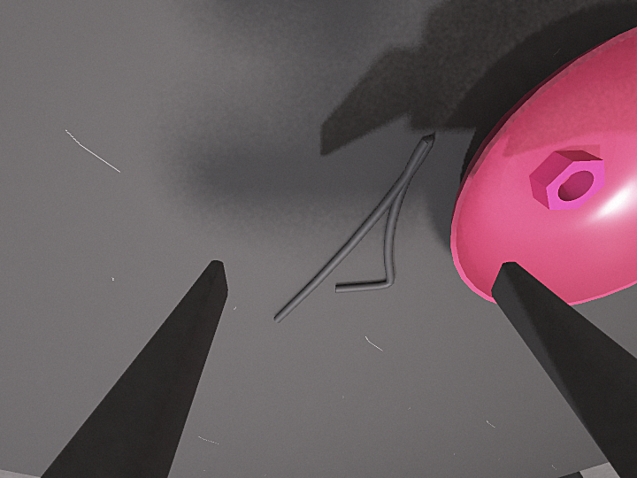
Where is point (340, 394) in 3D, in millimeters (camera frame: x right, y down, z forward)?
(25, 176, 352)

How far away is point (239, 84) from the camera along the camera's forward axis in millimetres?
162

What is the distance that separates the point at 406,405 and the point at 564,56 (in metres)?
0.370

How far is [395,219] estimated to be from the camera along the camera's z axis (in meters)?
0.211

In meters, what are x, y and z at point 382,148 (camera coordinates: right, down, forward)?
(0.039, -0.055, 0.187)

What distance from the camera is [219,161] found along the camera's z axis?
0.608 ft

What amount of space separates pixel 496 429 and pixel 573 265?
339 millimetres

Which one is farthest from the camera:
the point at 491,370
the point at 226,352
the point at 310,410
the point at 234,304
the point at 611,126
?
the point at 310,410

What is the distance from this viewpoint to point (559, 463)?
21.19 inches

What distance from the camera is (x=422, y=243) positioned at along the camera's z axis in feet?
0.762

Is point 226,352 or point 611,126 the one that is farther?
point 226,352

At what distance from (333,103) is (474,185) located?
0.329 feet

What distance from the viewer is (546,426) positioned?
44.2 centimetres

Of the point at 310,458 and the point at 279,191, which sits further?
the point at 310,458

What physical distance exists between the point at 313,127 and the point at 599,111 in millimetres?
165

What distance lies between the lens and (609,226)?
0.704 feet

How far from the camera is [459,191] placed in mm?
161
